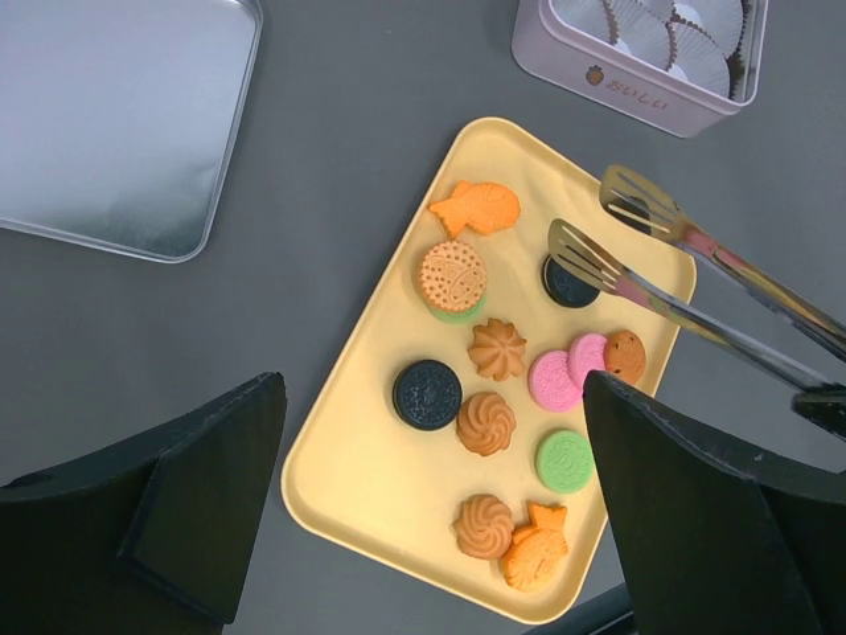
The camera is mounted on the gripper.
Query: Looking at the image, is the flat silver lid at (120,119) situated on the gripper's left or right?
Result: left
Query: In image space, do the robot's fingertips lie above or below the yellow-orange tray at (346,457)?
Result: above
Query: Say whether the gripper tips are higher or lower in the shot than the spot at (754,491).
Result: higher
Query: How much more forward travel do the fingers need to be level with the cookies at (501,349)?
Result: 13 centimeters
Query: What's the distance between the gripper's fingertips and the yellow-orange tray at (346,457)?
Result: 20 centimeters
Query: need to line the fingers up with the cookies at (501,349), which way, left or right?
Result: right
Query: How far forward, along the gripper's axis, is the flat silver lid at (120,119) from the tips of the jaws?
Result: 20 centimeters
